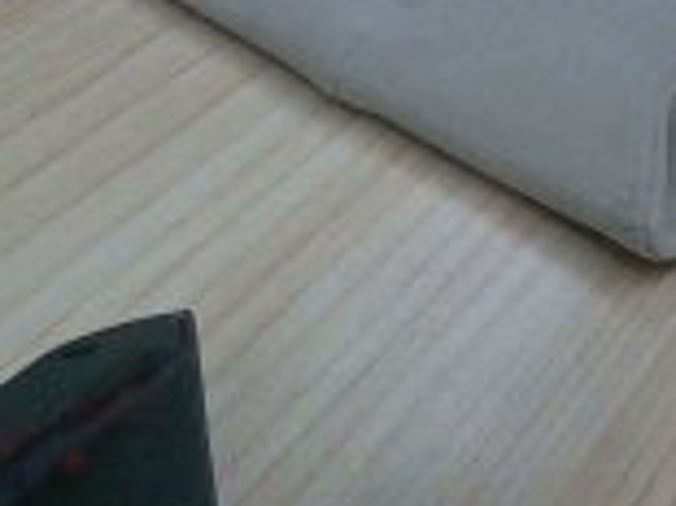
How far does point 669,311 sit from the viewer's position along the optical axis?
0.411ft

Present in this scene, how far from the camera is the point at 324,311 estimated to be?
0.133 meters

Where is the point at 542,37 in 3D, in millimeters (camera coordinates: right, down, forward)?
(35, -37, 162)

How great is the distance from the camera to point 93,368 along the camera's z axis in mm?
79

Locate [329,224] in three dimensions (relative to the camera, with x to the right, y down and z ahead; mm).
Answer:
(0, -4, 142)

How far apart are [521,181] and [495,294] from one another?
0.020m

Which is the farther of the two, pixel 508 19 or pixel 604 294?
pixel 508 19

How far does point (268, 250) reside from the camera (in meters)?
0.141

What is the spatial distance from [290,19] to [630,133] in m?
0.061

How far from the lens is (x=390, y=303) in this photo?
13.3 centimetres

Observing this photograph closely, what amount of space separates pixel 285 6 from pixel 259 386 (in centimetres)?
7.3

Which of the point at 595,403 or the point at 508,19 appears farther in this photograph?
the point at 508,19

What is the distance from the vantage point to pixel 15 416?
72 millimetres

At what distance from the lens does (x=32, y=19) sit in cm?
17.8

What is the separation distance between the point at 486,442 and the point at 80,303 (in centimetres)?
5.9

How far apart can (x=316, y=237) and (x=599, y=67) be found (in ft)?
0.185

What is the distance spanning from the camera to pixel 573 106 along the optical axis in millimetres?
149

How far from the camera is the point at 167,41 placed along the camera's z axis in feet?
0.562

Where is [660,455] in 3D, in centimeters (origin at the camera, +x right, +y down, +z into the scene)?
(4.0, 2.5, 11.2)
